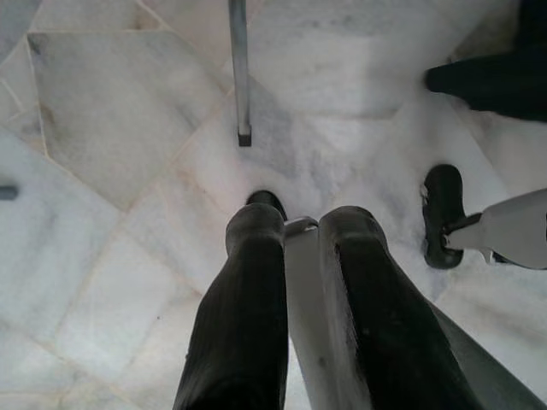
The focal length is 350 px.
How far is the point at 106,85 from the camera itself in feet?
1.91

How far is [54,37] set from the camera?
570 millimetres

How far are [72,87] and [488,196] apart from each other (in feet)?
2.50

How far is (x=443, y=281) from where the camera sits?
0.65m

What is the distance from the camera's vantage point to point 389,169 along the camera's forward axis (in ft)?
2.04

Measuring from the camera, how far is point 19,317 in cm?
61.2

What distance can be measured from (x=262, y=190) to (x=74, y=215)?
0.33 m

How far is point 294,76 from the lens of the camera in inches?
23.53

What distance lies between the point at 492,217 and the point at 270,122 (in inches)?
14.54

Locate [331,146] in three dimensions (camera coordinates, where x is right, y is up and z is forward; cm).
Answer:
(9.5, 10.2, 61.2)

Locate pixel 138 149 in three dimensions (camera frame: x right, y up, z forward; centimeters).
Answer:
(-24.0, 9.4, 59.4)

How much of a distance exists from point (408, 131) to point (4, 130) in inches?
27.38

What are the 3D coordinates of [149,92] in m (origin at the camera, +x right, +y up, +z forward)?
(-0.218, 0.190, 0.586)

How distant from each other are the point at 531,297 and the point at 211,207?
630 millimetres

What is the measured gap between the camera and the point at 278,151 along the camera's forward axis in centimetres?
60.6

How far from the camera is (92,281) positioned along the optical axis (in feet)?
2.01

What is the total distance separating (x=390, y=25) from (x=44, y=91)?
0.60 m

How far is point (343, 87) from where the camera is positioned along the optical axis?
1.983ft
